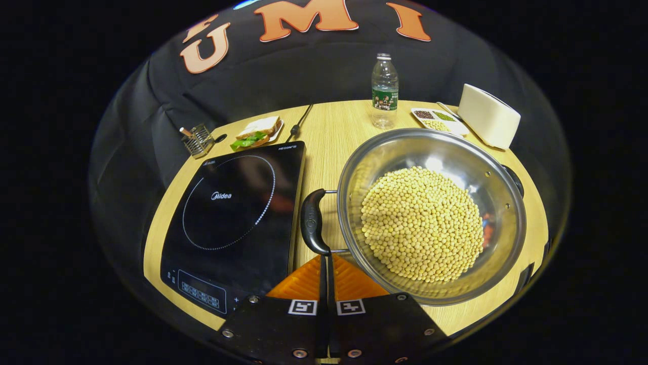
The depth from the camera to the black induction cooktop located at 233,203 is 20.6 cm.
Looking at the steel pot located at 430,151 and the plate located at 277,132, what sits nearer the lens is the steel pot.
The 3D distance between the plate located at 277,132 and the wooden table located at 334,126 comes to 14.9 cm.
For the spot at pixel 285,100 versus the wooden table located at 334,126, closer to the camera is the wooden table located at 334,126.
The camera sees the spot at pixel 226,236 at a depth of 17.3 cm.
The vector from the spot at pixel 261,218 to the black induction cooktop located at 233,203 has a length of 5.8 cm.
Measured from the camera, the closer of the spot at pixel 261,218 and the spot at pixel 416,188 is the spot at pixel 261,218.
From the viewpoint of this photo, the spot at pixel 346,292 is 8.1 cm away.
